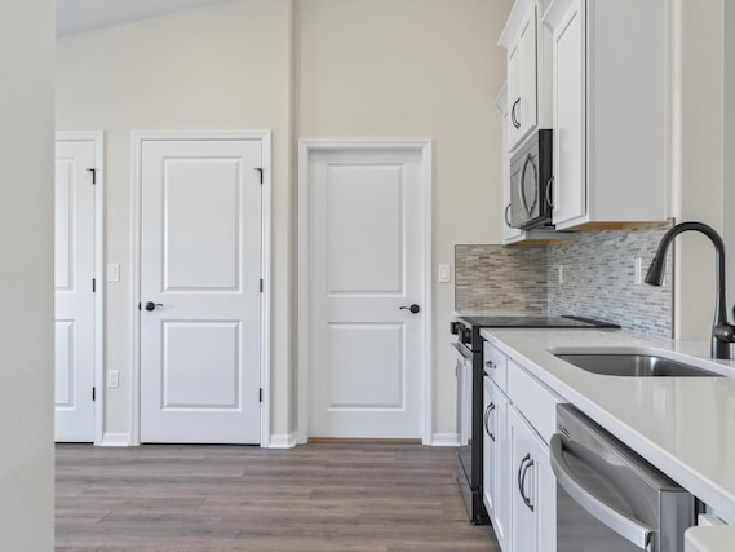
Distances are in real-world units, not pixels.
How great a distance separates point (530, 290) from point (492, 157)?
942mm

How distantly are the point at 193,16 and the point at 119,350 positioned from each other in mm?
2331

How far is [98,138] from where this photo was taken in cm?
349

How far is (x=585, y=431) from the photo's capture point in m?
0.95

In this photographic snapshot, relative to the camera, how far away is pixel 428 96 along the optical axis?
3.43 metres

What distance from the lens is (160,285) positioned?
3.46 metres

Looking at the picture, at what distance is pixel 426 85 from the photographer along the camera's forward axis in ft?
11.3

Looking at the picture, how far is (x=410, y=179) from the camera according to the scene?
350 centimetres

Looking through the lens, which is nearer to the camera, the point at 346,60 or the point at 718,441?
the point at 718,441

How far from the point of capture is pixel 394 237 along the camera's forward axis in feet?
11.5

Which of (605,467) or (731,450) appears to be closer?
(731,450)

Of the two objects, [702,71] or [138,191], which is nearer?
[702,71]

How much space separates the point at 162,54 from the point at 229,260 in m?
1.47

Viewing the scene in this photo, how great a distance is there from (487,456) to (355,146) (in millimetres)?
2197

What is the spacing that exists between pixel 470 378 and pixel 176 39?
297 centimetres

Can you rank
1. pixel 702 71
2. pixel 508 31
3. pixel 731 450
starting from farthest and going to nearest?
pixel 508 31
pixel 702 71
pixel 731 450

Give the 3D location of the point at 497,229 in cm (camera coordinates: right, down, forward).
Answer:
(89, -32, 339)

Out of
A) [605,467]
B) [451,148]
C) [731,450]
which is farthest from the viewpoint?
[451,148]

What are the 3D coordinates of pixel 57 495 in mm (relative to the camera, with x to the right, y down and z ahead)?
(-1622, 1151, 2676)

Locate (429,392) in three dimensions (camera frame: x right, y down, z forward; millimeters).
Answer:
(423, 789, 3382)

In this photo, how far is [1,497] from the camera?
0.81 m

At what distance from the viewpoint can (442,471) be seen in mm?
2936

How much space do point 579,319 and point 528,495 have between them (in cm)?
130
